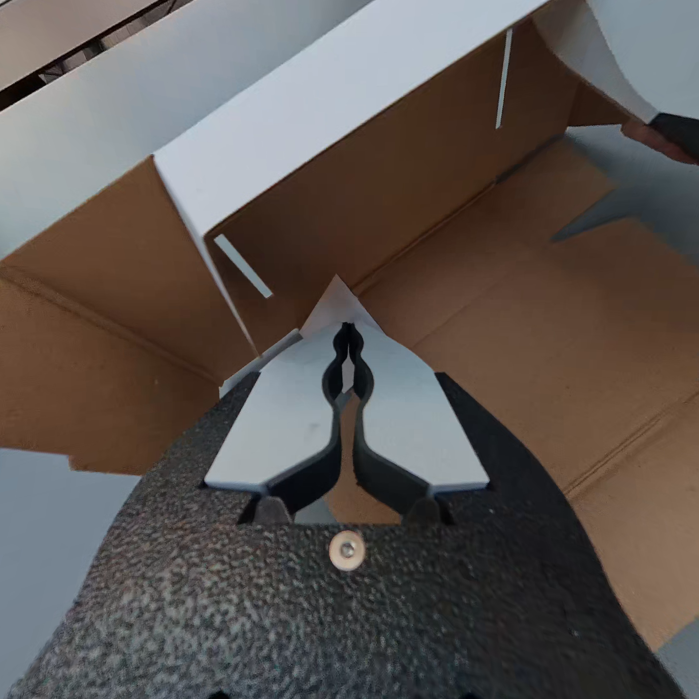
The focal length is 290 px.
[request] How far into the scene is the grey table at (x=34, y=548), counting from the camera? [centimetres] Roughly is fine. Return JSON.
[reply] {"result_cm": 17}
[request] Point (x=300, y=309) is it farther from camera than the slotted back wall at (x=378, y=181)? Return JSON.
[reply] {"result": true}
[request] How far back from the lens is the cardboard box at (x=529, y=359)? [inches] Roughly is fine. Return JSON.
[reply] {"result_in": 6}
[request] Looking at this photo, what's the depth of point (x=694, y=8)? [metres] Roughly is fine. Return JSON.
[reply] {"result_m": 0.07}
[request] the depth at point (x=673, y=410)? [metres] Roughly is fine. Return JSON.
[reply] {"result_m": 0.15}
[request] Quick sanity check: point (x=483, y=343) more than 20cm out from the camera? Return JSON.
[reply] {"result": false}
